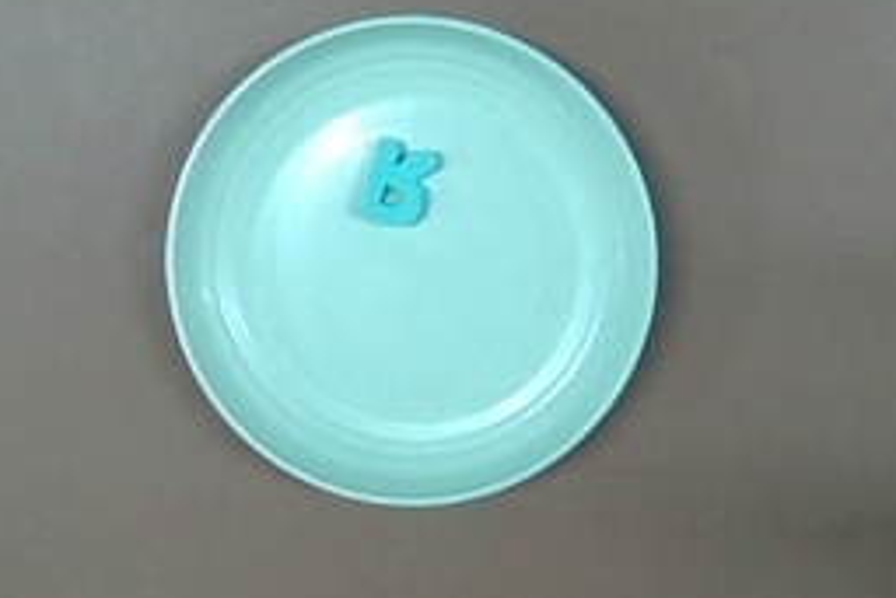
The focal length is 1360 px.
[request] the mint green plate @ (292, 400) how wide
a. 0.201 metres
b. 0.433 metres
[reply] a. 0.201 metres
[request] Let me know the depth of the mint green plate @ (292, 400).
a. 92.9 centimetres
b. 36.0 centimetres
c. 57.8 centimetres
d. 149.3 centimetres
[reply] c. 57.8 centimetres
